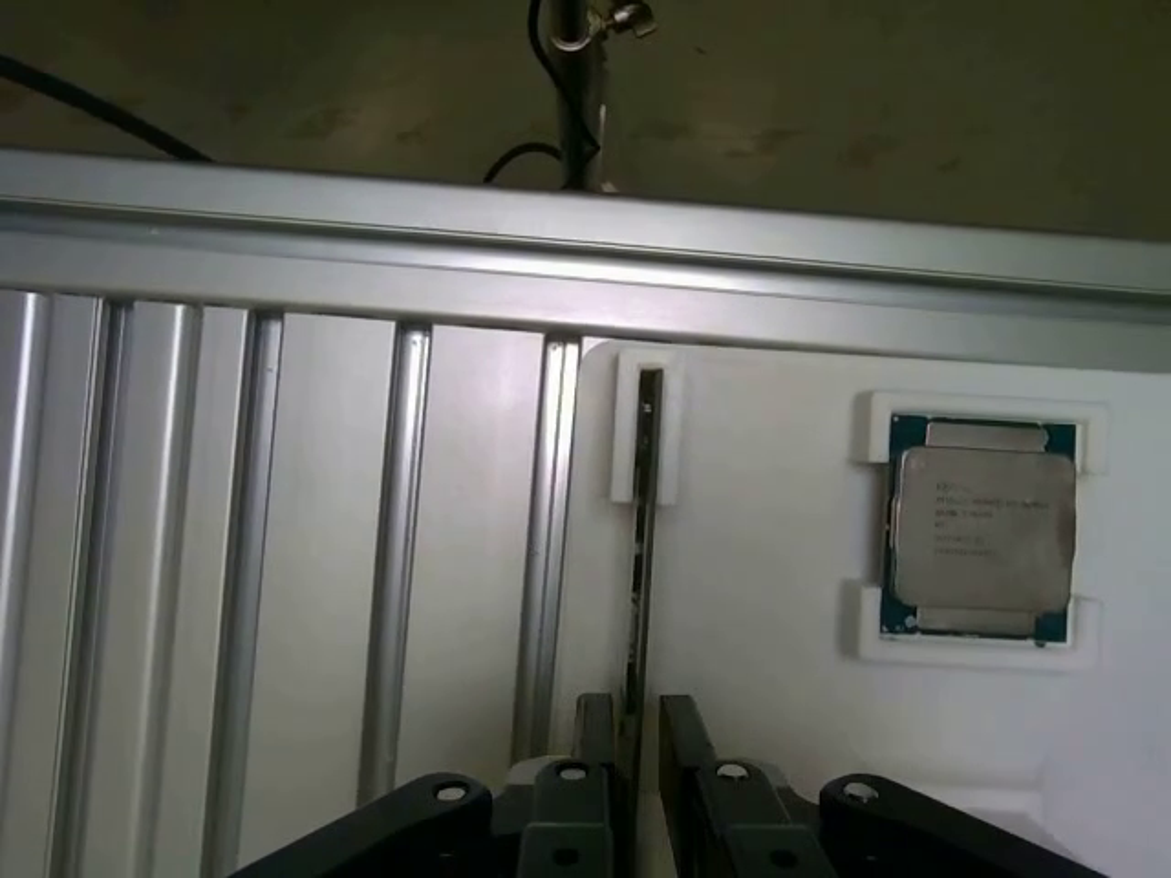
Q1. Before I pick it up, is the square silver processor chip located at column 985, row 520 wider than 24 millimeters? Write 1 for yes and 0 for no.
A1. 1

